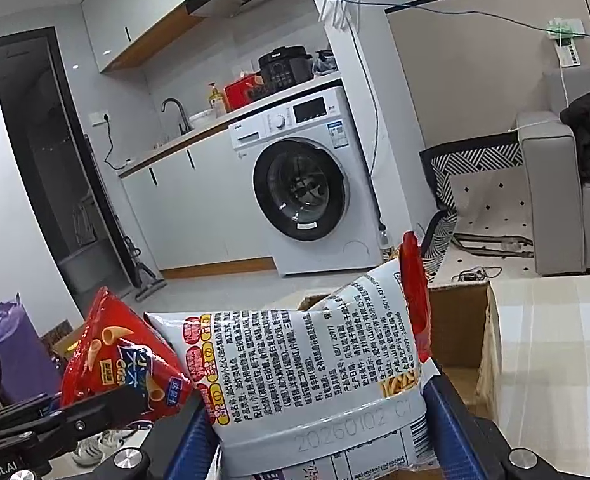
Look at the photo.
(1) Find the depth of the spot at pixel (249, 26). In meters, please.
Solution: 2.36
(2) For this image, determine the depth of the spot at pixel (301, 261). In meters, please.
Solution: 2.25
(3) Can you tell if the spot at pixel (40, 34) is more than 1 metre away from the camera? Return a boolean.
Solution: True
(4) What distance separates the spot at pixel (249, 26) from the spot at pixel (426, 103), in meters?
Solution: 1.29
